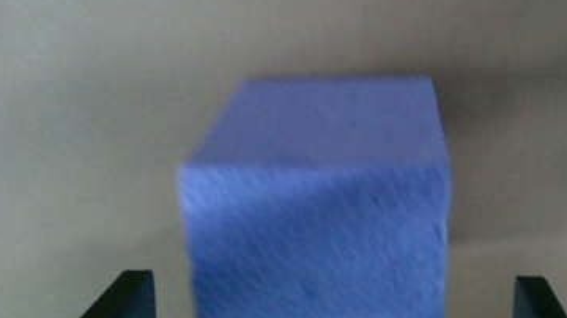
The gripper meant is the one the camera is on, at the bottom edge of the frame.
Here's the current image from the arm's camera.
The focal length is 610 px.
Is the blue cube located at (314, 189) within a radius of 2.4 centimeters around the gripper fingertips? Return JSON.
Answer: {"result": false}
